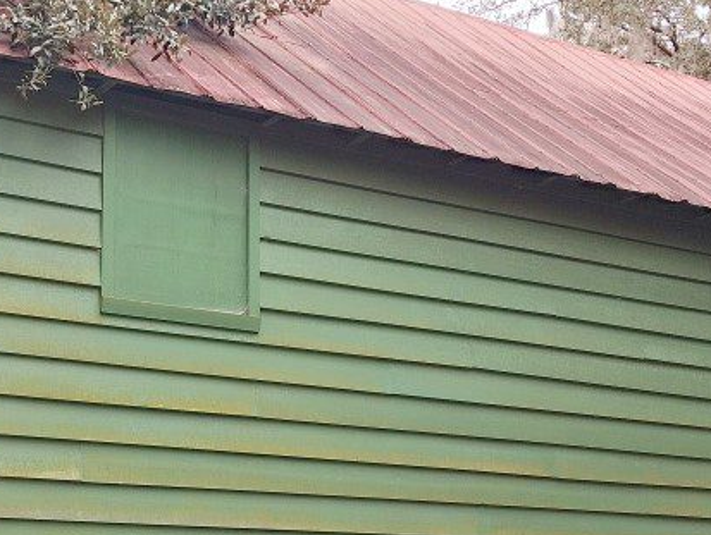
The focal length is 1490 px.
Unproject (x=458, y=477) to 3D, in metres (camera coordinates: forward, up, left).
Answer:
(9.17, -1.29, -0.63)

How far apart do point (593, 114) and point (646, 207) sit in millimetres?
1689

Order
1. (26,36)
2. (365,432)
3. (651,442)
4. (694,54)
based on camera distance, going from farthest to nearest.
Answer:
1. (694,54)
2. (651,442)
3. (365,432)
4. (26,36)

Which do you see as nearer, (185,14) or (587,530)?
(185,14)

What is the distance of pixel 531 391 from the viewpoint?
31.8 feet

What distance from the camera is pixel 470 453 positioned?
30.4 feet

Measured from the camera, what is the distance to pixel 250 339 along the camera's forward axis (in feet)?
27.3

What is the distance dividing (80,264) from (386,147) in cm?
224

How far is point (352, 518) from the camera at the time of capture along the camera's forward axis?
28.1 feet

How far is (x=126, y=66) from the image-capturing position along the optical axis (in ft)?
25.9

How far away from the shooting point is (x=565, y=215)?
33.3 feet

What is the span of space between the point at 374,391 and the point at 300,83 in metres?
1.90

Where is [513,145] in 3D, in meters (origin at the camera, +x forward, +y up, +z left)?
(9.85, 0.78, -1.01)

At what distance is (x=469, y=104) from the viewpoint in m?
10.5

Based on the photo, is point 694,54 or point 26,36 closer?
point 26,36

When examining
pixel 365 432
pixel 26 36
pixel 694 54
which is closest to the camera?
pixel 26 36

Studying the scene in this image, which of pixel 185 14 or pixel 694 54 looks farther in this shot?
pixel 694 54

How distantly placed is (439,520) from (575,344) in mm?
1712

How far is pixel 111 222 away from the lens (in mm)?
7854

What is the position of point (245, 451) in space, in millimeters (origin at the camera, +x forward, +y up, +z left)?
(8153, -1016, 606)

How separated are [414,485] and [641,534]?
204 cm

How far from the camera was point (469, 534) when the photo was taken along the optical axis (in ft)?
30.1

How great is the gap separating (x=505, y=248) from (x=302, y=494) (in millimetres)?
2324
